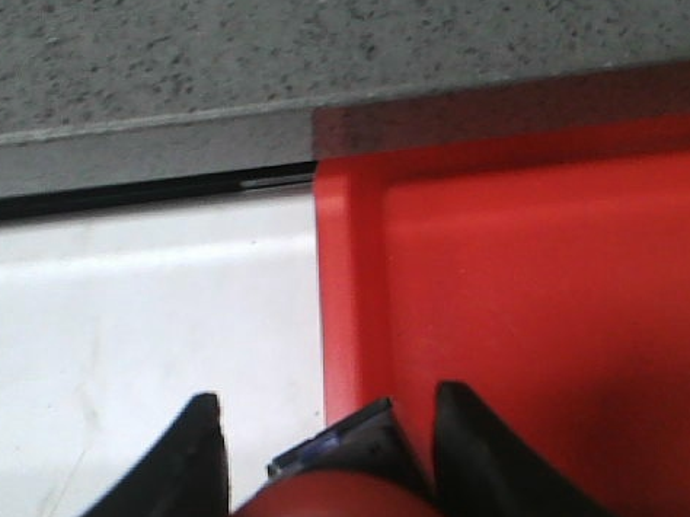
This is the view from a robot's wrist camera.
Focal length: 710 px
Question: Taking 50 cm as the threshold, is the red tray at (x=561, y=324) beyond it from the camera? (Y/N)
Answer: N.

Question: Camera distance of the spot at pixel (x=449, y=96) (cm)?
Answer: The range from the camera to the spot at pixel (x=449, y=96) is 21 cm.

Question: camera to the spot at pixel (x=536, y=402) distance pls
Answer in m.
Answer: Relative to the camera, the spot at pixel (x=536, y=402) sits at a depth of 0.27 m.

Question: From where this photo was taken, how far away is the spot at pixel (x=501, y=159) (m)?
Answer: In this image, the depth of the spot at pixel (x=501, y=159) is roughly 0.27 m.

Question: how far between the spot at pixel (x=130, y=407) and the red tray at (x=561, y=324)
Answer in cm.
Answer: The real-world distance between the spot at pixel (x=130, y=407) and the red tray at (x=561, y=324) is approximately 17 cm.

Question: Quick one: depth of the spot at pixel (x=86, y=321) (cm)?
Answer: The camera sees the spot at pixel (x=86, y=321) at a depth of 30 cm.

